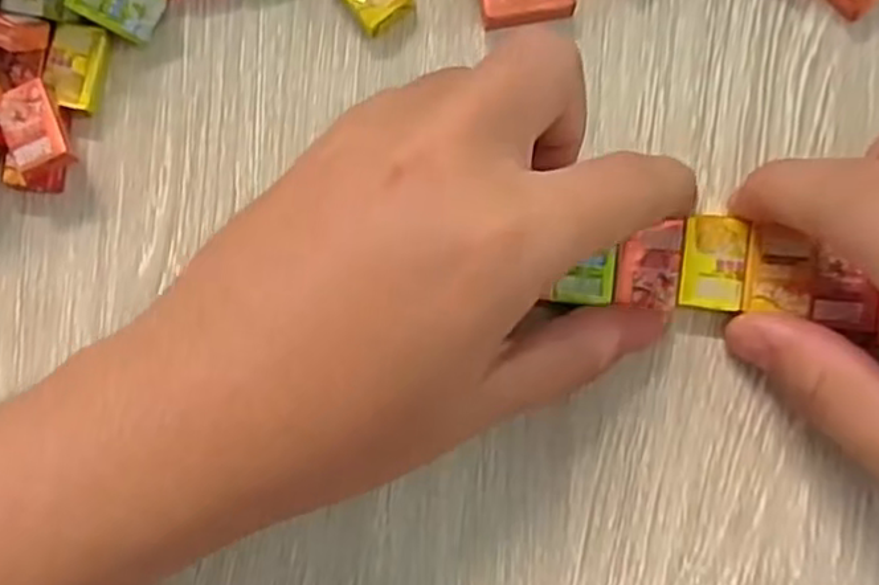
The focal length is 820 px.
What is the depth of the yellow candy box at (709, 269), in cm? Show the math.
Endpoints: (719, 215), (708, 312)
True span ≈ 2.6 cm
Apparent span = sqrt((719 - 708)^2 + (312 - 215)^2) = 98 px
Distance from the camera = focal length * true span / apparent span = 820 * 2.6 / 98 = 21.8 cm
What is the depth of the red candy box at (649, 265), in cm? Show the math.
Endpoints: (668, 219), (655, 310)
True span ≈ 2.5 cm
Apparent span = sqrt((668 - 655)^2 + (310 - 219)^2) = 92 px
Distance from the camera = focal length * true span / apparent span = 820 * 2.5 / 92 = 22.3 cm
